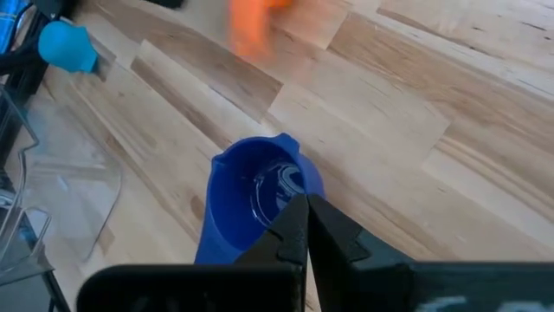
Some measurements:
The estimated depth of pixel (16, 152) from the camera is 520 mm.
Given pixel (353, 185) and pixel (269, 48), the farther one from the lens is pixel (269, 48).
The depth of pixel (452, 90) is 198 mm.
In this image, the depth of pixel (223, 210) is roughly 224 mm.
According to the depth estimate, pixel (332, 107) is 239 mm from the camera.
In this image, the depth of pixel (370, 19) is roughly 233 mm.
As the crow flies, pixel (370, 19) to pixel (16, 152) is 646 mm.
